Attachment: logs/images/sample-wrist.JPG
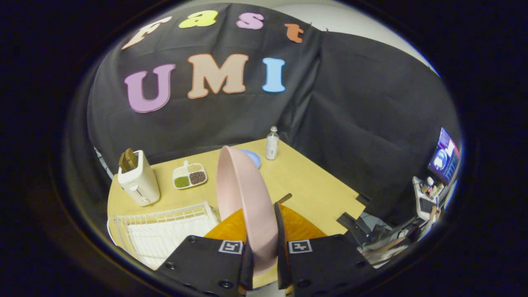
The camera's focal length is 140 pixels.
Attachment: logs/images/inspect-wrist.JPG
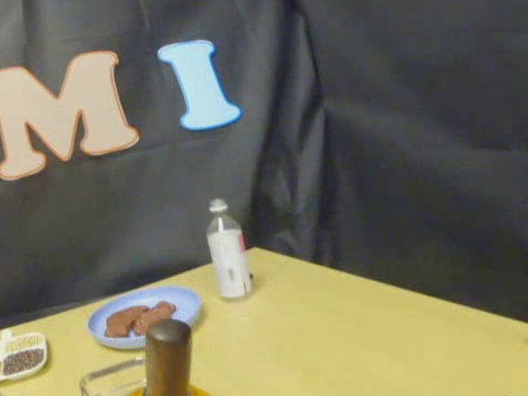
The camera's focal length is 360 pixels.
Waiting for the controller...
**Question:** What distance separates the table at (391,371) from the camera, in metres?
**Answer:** approx. 0.342 m

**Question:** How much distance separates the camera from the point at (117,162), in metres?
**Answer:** approx. 0.833 m

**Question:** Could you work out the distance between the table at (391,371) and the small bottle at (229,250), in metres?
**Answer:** approx. 0.360 m

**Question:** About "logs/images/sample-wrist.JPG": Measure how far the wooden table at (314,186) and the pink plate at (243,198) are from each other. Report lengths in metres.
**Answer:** approx. 0.551 m

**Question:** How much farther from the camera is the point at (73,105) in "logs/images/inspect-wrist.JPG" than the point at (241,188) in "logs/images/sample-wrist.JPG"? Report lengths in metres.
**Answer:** 0.673 m

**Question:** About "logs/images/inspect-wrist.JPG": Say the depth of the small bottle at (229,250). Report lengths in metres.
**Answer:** approx. 0.608 m

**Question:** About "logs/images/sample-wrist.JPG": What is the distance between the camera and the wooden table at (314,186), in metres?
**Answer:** approx. 0.570 m

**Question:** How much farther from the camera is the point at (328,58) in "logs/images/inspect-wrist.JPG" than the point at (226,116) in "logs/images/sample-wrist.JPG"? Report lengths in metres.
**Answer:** 0.279 m

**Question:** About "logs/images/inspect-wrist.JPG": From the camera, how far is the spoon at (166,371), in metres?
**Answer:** approx. 0.085 m

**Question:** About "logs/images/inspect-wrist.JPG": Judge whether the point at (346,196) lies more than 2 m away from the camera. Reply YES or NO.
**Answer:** NO

